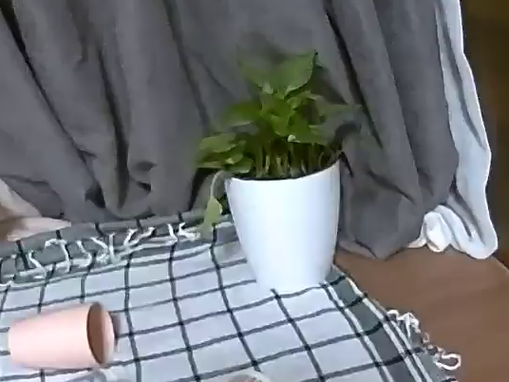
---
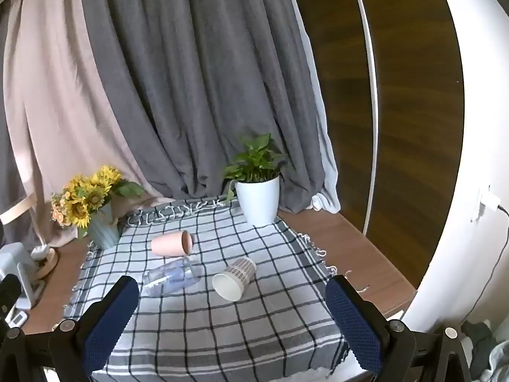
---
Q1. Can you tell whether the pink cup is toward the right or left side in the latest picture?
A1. Left.

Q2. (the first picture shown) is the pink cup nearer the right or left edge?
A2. Left.

